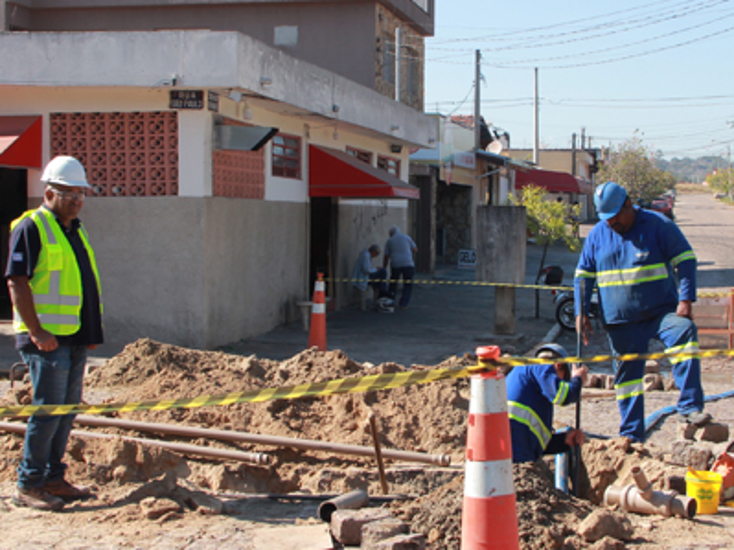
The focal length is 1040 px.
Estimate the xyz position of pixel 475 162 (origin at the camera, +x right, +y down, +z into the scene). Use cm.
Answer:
(359, -370, 3400)

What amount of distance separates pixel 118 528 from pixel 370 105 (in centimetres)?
1474

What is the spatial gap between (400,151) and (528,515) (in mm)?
19077

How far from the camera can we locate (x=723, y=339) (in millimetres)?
13063

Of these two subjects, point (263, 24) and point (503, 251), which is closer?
point (503, 251)

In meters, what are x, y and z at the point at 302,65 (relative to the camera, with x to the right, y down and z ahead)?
(-0.95, -3.13, 15.58)

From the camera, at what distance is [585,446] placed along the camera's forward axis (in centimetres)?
664

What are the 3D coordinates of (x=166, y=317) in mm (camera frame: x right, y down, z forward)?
(-2606, 553, 13795)

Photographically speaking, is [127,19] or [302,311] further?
[127,19]

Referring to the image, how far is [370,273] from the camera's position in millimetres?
19037

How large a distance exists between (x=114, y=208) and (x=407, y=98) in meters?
15.6

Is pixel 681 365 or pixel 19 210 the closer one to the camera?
pixel 681 365

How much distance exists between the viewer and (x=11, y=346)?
526 inches

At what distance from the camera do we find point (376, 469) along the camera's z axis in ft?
21.3

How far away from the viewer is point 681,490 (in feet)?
19.3

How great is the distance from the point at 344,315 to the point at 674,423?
10.7 m

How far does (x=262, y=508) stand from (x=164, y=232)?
27.5 feet

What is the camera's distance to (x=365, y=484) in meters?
6.19

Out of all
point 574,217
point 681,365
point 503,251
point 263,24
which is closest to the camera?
point 681,365

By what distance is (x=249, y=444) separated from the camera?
6.95 metres

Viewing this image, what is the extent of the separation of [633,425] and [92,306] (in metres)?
3.51

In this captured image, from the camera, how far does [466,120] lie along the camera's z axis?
159 ft

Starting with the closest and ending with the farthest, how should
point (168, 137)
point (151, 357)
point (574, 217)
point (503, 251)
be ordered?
1. point (151, 357)
2. point (168, 137)
3. point (503, 251)
4. point (574, 217)
